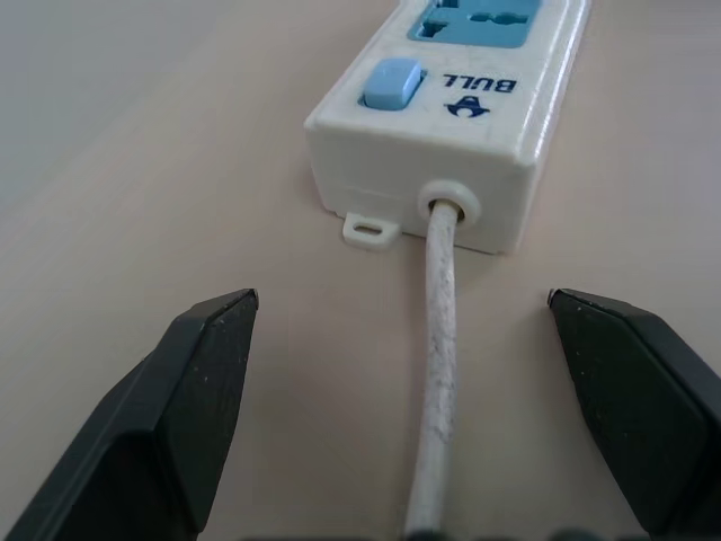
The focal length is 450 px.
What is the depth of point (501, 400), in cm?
9.0
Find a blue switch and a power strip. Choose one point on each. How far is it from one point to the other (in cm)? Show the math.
Blue switch: pixel (391, 85), depth ≈ 10.3 cm
Power strip: pixel (444, 109), depth ≈ 10.1 cm
Gap across the image ≈ 1.4 cm
Depth gap = 10.3 - 10.1 = 0.2 cm
Straight-line distance = √(gap across the image² + depth gap²) = √(1.4² + 0.2²) = 1.4 cm
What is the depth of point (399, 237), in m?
0.122
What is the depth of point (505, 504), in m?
0.077
